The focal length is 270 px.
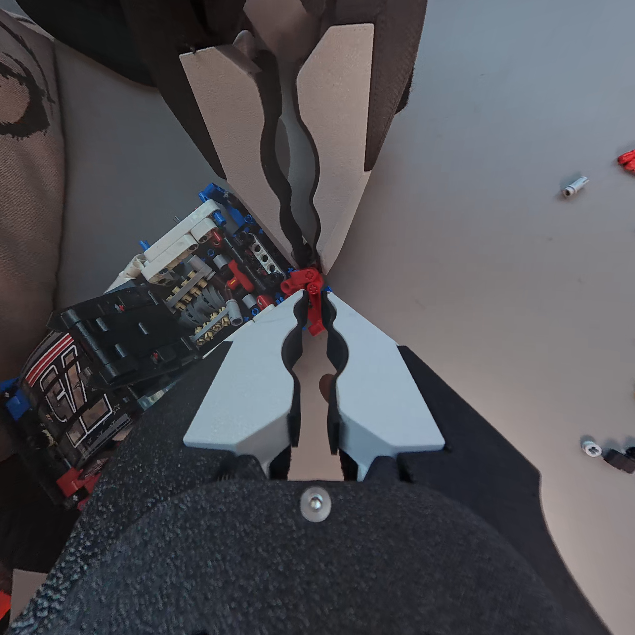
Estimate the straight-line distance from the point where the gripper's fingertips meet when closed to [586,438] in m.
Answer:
0.178

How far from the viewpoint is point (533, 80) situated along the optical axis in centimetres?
14.1

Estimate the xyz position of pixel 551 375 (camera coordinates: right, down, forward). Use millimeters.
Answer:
(137, 34, 156)

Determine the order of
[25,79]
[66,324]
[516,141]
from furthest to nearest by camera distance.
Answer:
[25,79]
[516,141]
[66,324]

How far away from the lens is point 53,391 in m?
0.163

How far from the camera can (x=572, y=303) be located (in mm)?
149

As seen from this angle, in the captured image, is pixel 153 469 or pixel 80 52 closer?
pixel 153 469

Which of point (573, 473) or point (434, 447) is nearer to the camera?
point (434, 447)

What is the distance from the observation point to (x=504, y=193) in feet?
0.494

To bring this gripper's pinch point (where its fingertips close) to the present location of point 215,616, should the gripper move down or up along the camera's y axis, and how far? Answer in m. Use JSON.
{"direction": "down", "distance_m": 0.057}

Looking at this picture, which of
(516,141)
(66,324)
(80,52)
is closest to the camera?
(66,324)

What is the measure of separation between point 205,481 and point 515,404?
18.0cm

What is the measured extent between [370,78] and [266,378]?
0.101m

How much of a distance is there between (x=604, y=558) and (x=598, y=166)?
8.91 inches

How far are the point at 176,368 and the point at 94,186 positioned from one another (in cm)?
18.9

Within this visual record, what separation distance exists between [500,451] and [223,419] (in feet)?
0.222

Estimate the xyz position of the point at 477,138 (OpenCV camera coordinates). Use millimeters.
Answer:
(90, -101, 150)

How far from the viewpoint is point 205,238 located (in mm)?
167

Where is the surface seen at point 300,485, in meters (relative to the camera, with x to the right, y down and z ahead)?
(-0.003, 0.033, 0.052)

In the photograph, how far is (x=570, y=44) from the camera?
0.444 feet

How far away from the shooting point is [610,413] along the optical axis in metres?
0.151

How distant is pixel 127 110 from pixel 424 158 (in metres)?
0.224

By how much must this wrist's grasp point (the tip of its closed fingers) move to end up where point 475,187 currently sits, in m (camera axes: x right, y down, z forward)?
(0.091, -0.061, 0.001)

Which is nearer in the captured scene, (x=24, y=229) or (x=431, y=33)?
(x=431, y=33)

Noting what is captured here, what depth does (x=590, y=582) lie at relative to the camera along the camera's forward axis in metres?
0.164

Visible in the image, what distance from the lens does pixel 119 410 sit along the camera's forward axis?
150mm

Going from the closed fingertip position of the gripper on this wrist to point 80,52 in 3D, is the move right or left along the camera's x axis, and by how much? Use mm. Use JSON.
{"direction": "left", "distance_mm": 186}
